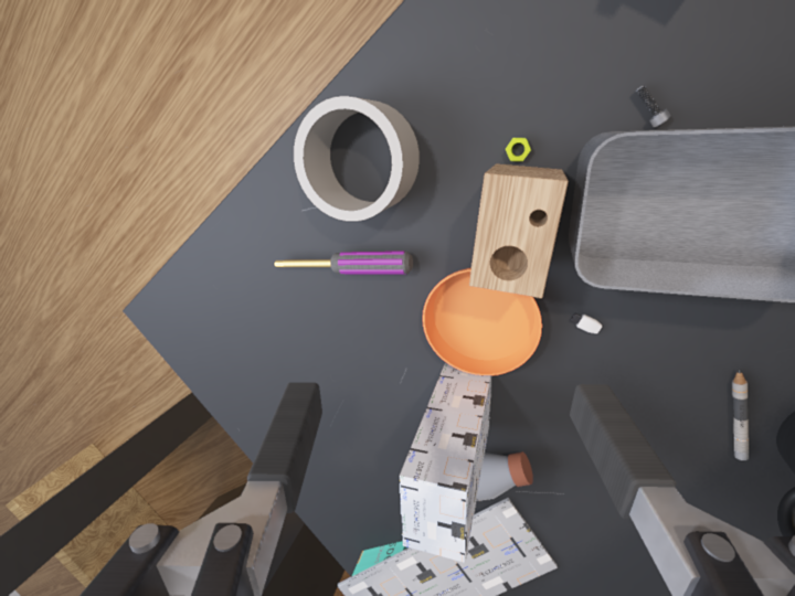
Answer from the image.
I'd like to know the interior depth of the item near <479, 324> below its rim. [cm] 1.8
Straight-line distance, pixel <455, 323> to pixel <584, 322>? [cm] 11.3
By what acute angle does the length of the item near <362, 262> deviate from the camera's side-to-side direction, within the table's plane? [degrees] 6
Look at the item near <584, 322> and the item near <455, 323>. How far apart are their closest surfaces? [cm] 2.6
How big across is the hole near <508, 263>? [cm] 2.5
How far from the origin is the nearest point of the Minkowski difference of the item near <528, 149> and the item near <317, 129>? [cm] 7.2
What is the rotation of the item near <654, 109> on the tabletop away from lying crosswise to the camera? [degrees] 49
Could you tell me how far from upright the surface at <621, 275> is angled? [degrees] 0
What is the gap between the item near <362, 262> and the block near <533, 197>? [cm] 6.4
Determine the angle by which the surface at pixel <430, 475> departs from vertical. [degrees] 0
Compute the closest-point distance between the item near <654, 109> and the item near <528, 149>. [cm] 7.5
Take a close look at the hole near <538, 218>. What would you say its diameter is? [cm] 1.1
